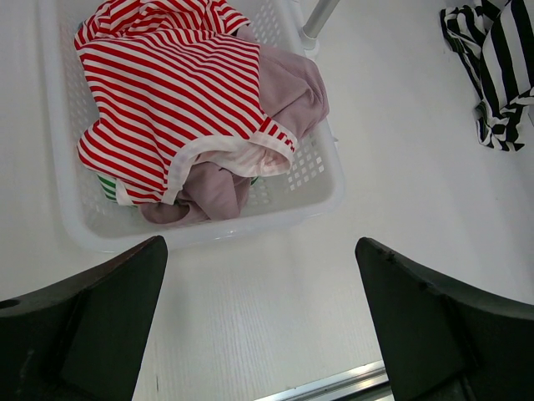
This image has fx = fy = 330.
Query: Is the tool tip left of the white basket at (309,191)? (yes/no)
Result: yes
